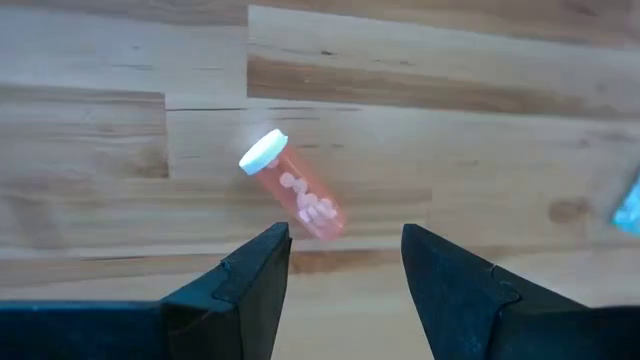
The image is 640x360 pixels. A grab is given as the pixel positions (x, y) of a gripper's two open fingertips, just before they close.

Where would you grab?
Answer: [[236, 183], [299, 127]]

